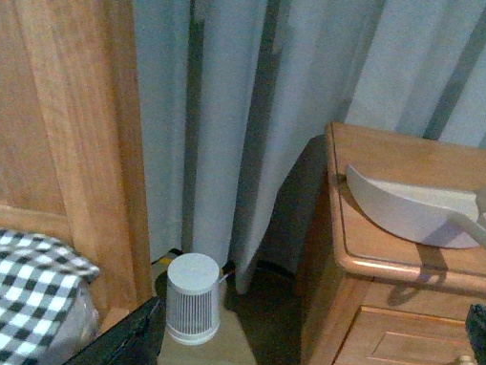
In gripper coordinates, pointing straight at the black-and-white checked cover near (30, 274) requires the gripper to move down.
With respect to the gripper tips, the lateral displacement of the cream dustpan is 7.3 inches to the right.
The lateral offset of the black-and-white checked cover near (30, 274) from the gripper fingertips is 9.7 inches to the left.
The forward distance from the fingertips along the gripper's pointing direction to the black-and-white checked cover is 8.5 inches.
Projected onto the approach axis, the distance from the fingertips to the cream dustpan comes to 12.2 inches.
